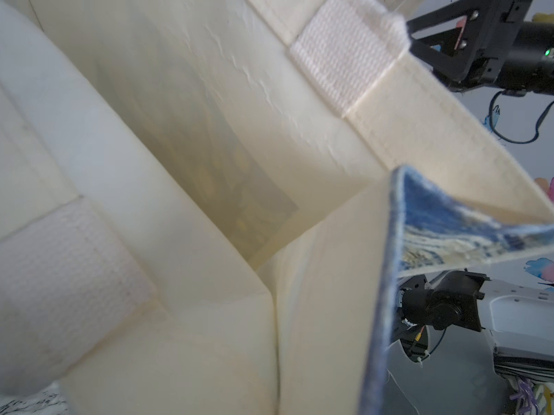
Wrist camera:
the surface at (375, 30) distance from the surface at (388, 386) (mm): 528
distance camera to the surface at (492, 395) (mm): 563
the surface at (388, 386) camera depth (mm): 426
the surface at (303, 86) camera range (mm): 108
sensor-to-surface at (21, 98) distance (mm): 85
